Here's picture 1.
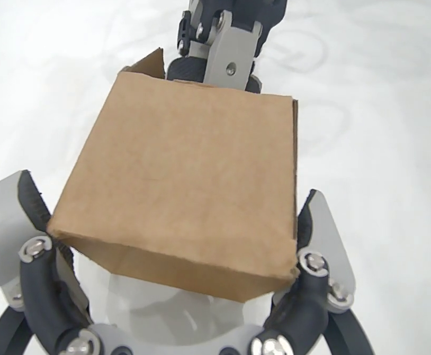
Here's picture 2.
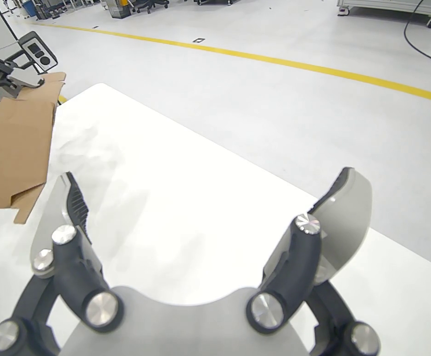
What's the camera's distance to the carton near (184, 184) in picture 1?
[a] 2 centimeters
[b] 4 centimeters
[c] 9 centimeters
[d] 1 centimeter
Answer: [c]
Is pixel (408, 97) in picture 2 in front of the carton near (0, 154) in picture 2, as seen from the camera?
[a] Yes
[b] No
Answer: [b]
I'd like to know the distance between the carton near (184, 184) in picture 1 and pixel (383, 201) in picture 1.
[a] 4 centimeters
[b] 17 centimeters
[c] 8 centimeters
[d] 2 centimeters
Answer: [b]
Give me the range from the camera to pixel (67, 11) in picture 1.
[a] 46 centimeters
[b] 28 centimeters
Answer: [b]
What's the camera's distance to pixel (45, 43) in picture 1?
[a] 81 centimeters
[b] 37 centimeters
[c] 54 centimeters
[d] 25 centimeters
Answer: [d]
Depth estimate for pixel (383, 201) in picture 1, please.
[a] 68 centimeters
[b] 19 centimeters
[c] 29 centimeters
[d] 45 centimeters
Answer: [b]
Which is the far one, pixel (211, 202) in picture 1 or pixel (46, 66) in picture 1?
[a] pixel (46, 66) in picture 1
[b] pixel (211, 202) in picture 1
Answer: [a]
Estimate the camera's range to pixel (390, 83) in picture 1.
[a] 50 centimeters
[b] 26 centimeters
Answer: [b]
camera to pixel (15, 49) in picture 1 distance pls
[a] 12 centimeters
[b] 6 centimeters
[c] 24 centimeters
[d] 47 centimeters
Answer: [c]
